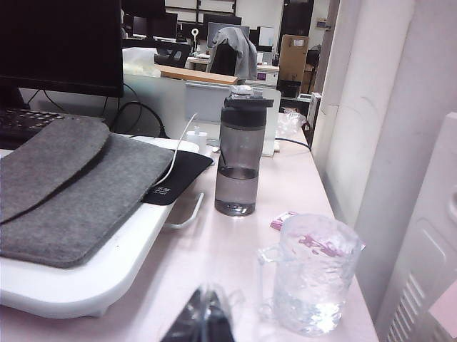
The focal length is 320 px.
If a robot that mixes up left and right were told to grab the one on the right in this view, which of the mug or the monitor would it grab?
the monitor
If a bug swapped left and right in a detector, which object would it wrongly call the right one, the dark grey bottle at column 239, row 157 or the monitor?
the monitor
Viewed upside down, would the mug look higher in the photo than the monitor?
yes
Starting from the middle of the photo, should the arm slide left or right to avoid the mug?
left
